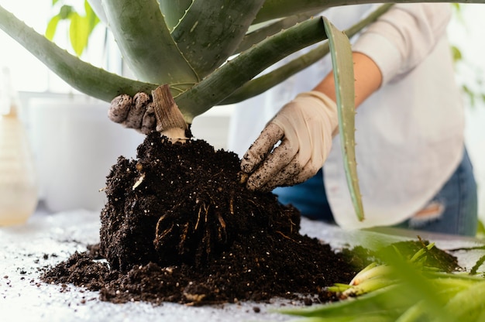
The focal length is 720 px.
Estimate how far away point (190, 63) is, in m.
0.816
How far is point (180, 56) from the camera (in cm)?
79.6
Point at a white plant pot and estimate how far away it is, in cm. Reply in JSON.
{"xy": [76, 150], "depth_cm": 137.2}
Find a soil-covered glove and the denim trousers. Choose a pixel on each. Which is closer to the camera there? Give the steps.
Soil-covered glove: at (294, 142), depth ≈ 86.3 cm
Denim trousers: at (430, 218), depth ≈ 129.2 cm
Depths: 86.3 < 129.2
Closer to the camera: soil-covered glove
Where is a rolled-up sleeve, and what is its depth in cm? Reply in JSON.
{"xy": [404, 37], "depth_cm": 111.1}
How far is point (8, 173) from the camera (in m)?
1.120
